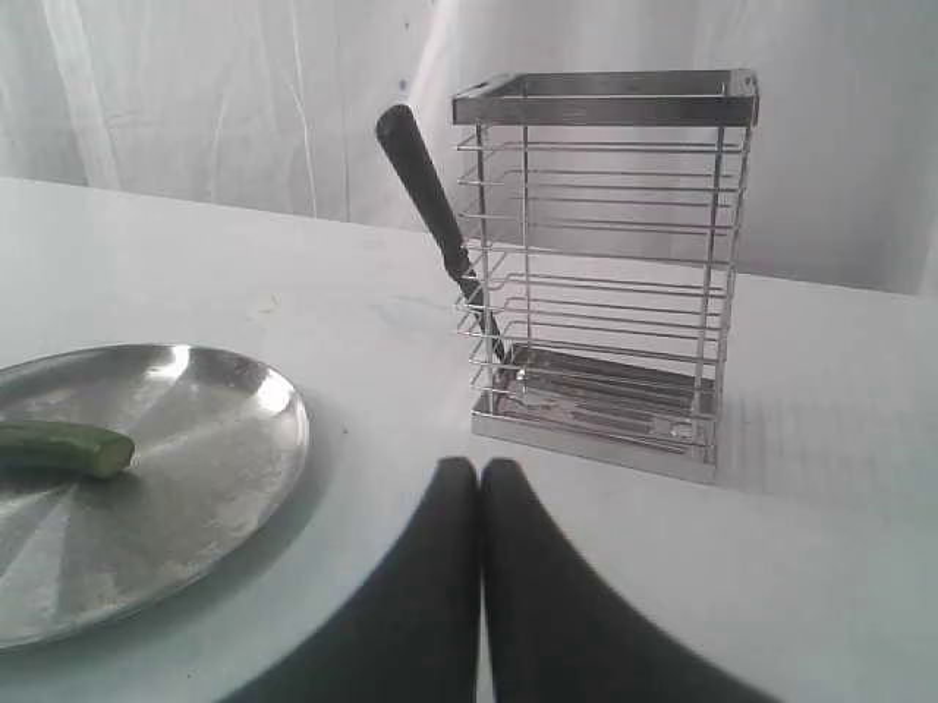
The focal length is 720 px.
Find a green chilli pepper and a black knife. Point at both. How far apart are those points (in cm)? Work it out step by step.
Green chilli pepper: at (60, 448), depth ≈ 41.2 cm
Black knife: at (433, 198), depth ≈ 40.1 cm
Difference across the image ≈ 25.3 cm
Depth difference = 41.2 − 40.1 = 1.1 cm
Straight-line distance = √(difference across the image² + depth difference²) = √(25.3² + 1.1²) = 25.3 cm
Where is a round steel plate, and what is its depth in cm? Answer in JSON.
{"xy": [220, 470], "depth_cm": 41.8}
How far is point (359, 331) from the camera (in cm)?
59.1
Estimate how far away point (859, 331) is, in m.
0.626
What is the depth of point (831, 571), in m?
0.372
